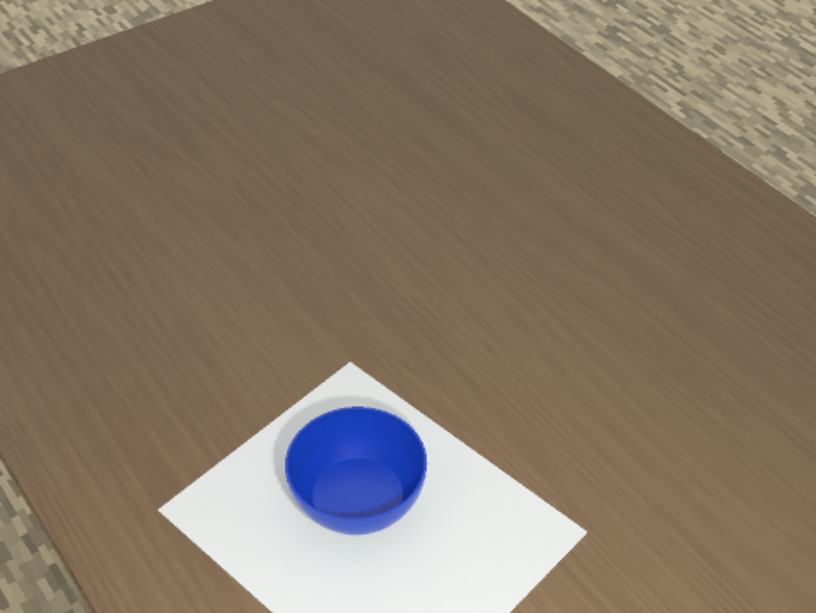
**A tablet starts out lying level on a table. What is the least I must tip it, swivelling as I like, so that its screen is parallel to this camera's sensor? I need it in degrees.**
45

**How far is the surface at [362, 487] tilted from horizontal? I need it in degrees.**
0

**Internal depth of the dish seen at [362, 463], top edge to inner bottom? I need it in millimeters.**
56

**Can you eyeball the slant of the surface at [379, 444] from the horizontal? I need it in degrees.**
60

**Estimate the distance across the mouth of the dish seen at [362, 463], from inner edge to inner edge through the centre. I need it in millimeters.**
136

